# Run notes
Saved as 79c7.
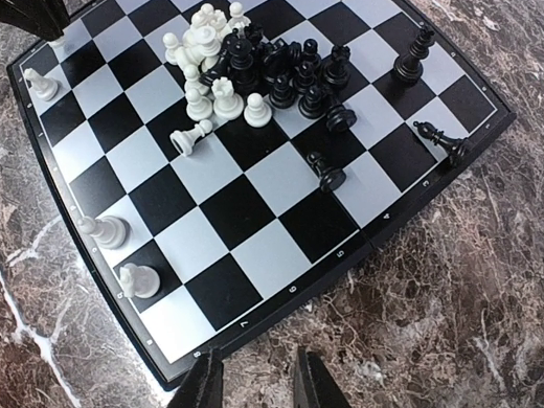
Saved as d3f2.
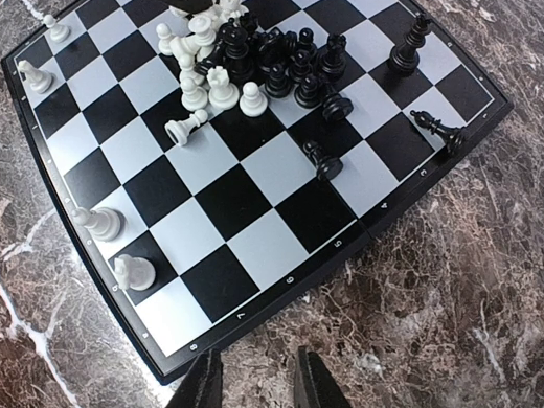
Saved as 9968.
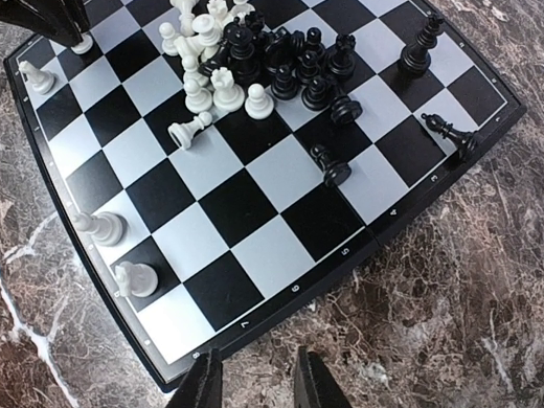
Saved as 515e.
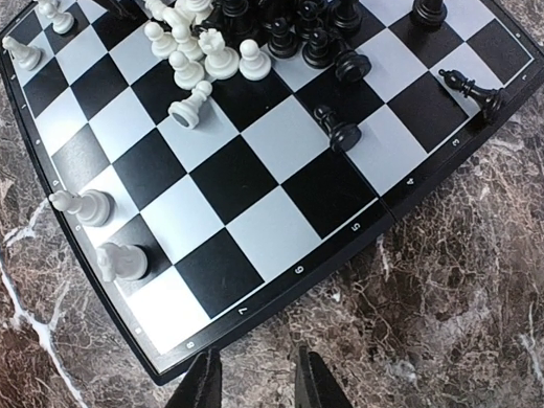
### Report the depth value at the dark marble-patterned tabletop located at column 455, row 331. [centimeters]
16.2 centimeters

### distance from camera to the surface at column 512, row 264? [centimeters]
16.2 centimeters

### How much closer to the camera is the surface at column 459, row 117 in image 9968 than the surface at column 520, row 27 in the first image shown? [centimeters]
4.3 centimeters

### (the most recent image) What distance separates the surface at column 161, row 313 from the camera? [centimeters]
16.3 centimeters

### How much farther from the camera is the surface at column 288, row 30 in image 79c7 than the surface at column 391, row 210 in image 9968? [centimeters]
3.4 centimeters

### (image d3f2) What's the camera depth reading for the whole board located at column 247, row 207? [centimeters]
19.3 centimeters

